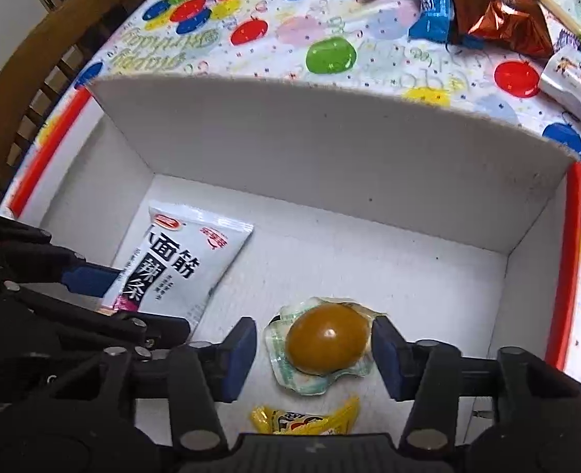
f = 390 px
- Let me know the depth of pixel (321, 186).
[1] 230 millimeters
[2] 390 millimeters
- 1
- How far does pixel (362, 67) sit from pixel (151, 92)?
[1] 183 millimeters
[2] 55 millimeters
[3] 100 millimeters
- 1
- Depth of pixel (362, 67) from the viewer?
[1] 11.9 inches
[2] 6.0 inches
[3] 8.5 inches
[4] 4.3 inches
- 1
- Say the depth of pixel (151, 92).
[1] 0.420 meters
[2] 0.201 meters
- 2
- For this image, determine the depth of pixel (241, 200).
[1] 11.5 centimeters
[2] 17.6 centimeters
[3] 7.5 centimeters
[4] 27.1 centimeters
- 4
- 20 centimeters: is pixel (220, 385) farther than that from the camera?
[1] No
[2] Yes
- 1
